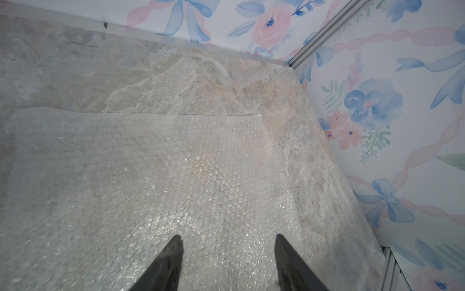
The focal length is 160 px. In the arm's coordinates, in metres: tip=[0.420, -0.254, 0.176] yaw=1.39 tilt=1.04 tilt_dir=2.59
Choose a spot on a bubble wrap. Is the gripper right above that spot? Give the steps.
Bubble wrap: pixel (117, 181)
Spot straight below the gripper: (167, 237)
Error right in the image ≈ -0.072 m
Error up in the image ≈ 0.060 m
Image right, in the arm's axes = (cos(yaw), sin(yaw)) = (cos(1.39), sin(1.39)) = (0.180, 0.984)
Image up, in the arm's axes = (-sin(yaw), cos(yaw)) = (-0.984, 0.180)
Move = error right * image right + error up * image up = -0.072 * (0.180, 0.984) + 0.060 * (-0.984, 0.180) = (-0.072, -0.060) m
New position = tip + move = (0.420, -0.254) + (-0.072, -0.060) = (0.348, -0.314) m
Distance to move = sqrt((-0.072)^2 + (-0.060)^2) = 0.094 m
Lined up (within 0.02 m)? 0.094 >= 0.02, so no
